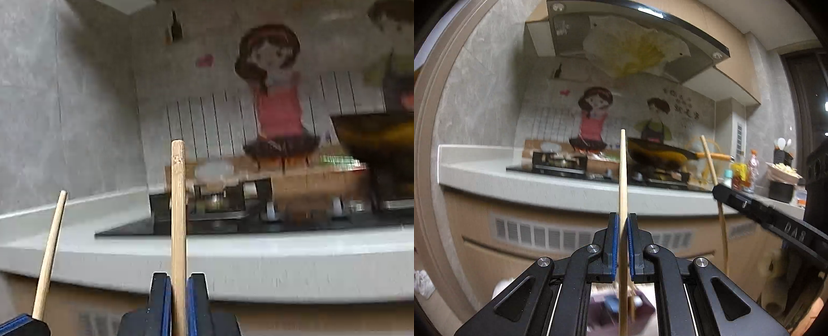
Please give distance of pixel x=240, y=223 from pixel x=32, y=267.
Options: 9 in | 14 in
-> 14 in
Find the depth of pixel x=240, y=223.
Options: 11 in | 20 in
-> 20 in
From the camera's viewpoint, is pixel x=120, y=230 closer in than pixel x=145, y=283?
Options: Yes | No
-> No
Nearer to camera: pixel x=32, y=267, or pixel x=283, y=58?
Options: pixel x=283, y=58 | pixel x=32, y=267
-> pixel x=32, y=267
